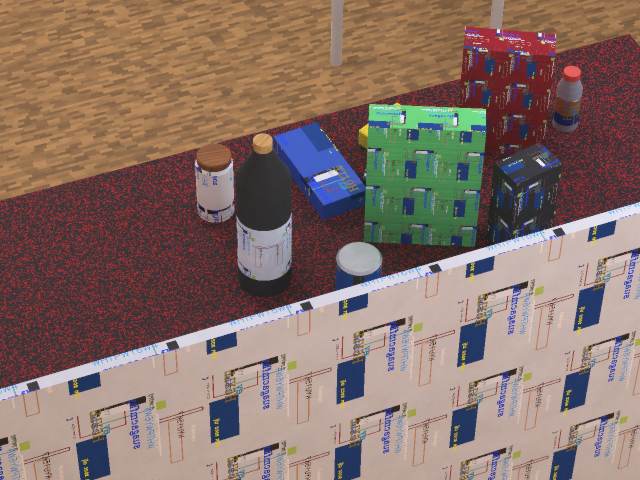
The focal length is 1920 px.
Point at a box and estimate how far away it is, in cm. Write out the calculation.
Pixel: (424, 174)
Edge pixels: (366, 172), (481, 177)
Size in the image = sqrt((481 - 366)**2 + (177 - 172)**2) = 115 px
True size ~ 18.7 cm
Distance from the camera = focal length * true size / size in the image = 1920 * 18.7 / 115 = 312.2 cm
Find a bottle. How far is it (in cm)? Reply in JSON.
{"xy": [568, 100], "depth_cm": 338.8}
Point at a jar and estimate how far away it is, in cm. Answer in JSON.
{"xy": [214, 183], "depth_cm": 319.8}
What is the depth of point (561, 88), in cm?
338.3
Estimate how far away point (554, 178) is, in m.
3.148
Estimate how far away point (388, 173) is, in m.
3.127
